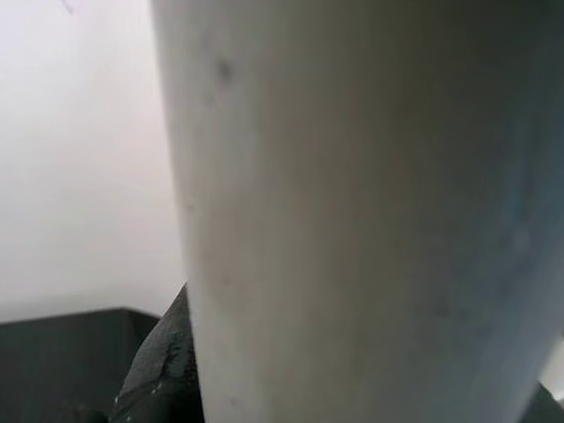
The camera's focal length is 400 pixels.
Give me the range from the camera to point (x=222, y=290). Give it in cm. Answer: ~6.1 cm
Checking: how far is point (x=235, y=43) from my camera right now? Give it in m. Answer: ~0.050 m
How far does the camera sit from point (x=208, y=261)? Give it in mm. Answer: ~62 mm
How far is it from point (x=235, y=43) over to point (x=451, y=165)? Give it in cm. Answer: ~3.1 cm
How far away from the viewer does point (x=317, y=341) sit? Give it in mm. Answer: ~55 mm
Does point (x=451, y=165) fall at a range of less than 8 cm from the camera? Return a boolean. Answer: true
